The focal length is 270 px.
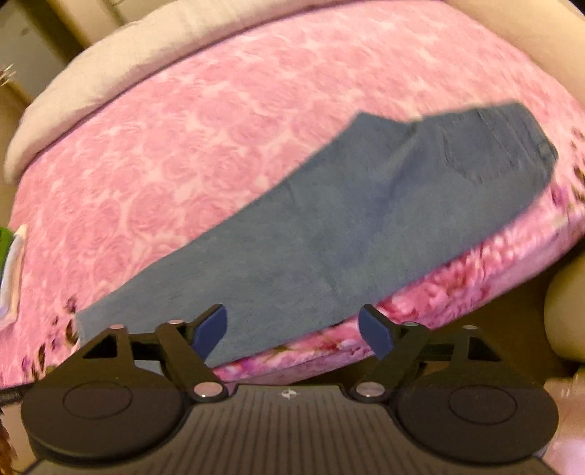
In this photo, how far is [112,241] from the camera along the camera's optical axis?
471mm

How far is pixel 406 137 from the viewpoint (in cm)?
37.4

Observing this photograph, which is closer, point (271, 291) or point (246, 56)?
point (271, 291)

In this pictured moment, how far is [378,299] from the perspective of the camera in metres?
0.33

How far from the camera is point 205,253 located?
395mm

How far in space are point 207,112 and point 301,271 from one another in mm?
442

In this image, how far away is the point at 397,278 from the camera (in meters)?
0.33

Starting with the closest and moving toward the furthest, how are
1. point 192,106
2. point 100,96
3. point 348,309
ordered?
point 348,309, point 192,106, point 100,96

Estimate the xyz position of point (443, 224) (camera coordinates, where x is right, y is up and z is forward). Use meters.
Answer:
(0.205, 0.034, 0.335)

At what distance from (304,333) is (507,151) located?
433 millimetres

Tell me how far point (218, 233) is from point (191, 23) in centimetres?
79.1

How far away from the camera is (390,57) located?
524 mm

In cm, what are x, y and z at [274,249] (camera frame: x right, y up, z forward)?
(-2.4, 0.0, 37.3)

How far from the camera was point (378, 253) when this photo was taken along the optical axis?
34.3 cm

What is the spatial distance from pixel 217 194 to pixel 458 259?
390mm

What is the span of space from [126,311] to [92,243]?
21.7 cm

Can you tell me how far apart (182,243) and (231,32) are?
0.75 meters

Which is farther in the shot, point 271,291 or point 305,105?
point 305,105

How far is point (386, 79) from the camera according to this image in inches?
19.50

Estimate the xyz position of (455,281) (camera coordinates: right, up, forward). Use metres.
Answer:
(0.218, -0.043, 0.323)

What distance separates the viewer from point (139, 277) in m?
0.41

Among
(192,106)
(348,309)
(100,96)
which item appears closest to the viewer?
(348,309)

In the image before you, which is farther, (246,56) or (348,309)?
(246,56)
